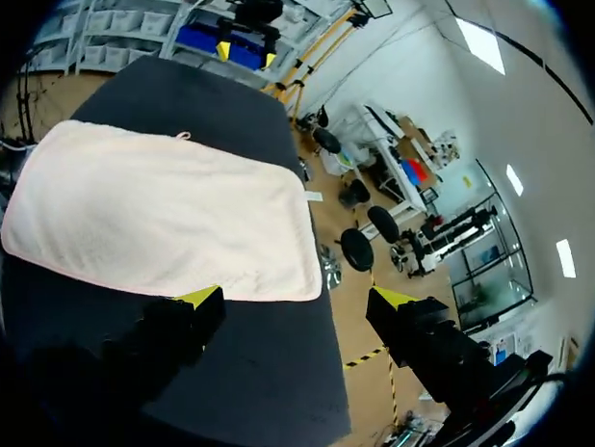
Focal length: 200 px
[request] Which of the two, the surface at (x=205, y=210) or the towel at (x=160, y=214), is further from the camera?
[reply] surface at (x=205, y=210)
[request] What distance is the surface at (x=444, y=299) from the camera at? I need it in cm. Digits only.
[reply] 264
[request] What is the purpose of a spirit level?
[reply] A spirit level is used to check whether a surface is perfectly horizontal or vertical.
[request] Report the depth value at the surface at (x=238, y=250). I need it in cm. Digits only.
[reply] 34
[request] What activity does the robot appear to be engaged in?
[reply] It appears to be preparing to handle or fold a cloth laid flat on a table.
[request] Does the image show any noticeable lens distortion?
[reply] Yes, the view is strongly curved in the manner of a wide-angle lens, with dark corners.
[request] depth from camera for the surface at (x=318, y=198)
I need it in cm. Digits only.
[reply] 53
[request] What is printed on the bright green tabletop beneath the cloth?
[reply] The tabletop is dark, not bright green.
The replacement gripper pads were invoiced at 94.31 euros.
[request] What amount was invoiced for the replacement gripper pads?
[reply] 94.31 euros
